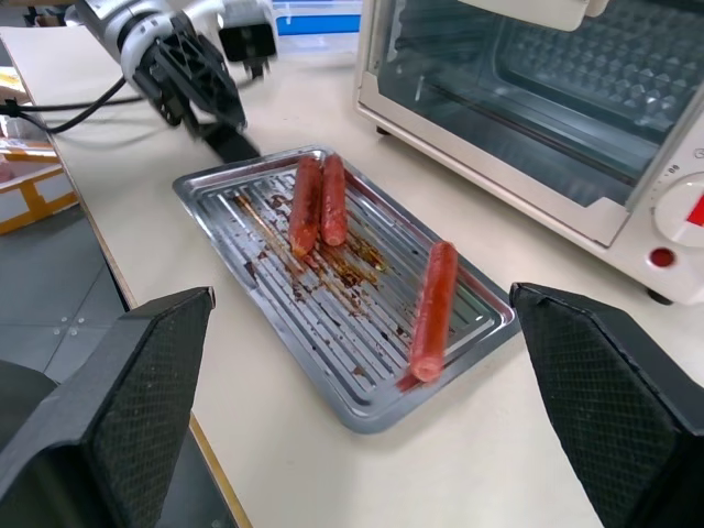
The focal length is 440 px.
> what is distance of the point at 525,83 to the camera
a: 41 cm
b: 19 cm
a
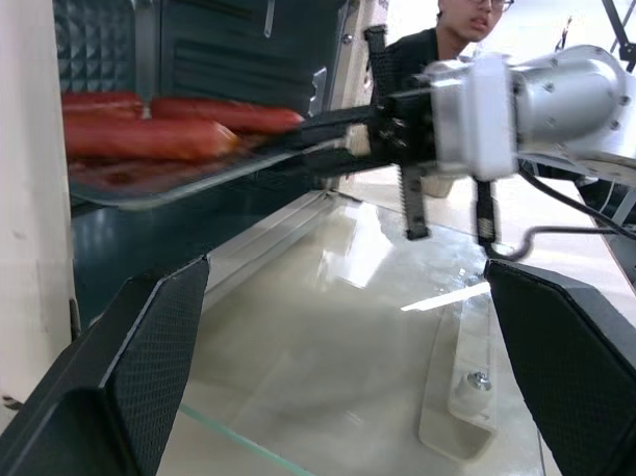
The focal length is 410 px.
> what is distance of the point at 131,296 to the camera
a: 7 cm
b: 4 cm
a
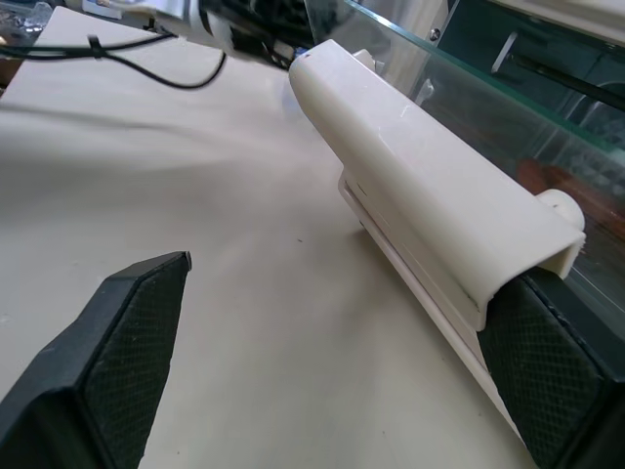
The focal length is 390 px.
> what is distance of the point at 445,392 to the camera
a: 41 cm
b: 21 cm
b
